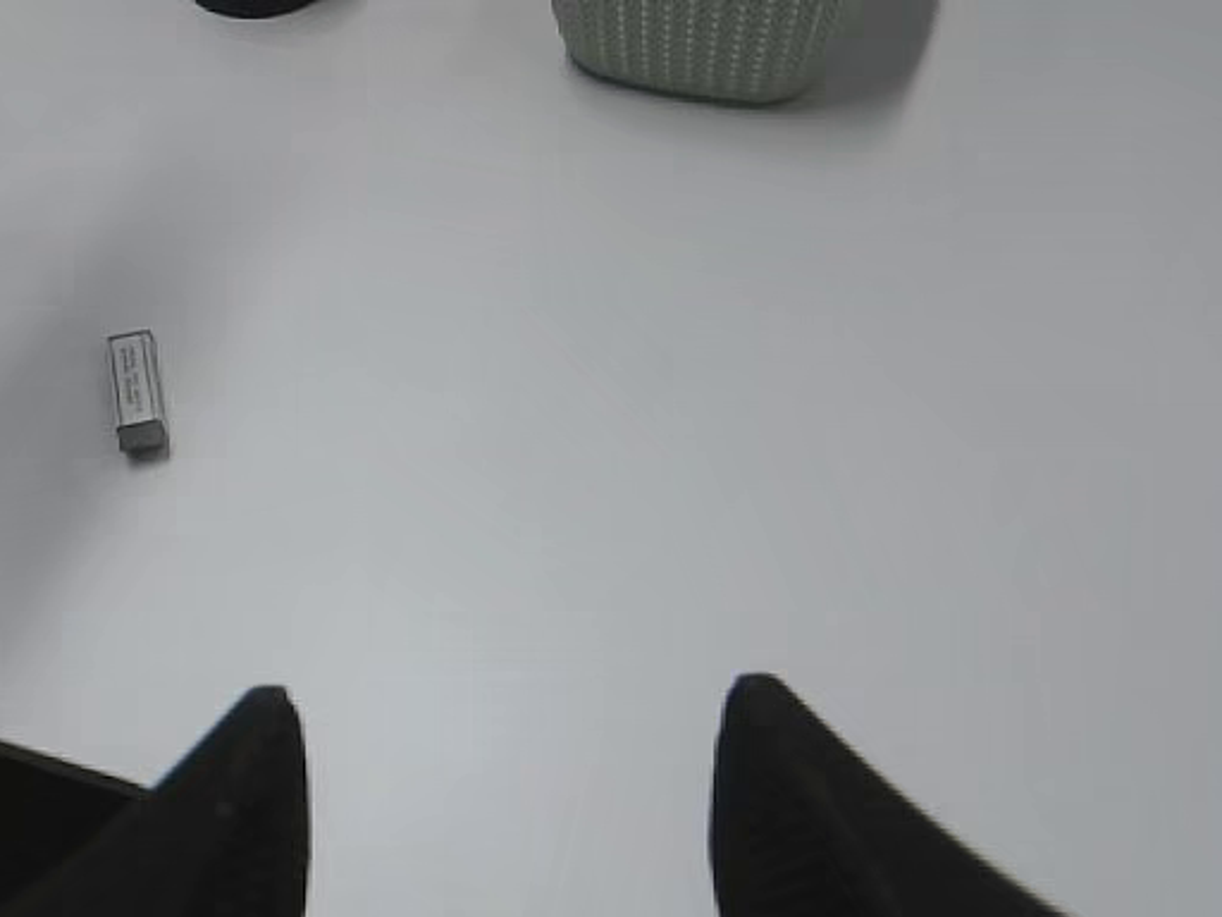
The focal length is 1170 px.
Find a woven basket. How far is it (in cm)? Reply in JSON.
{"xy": [707, 48], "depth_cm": 49.7}
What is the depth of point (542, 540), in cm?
39.8
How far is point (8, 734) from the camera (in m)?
0.365
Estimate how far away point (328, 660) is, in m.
0.376
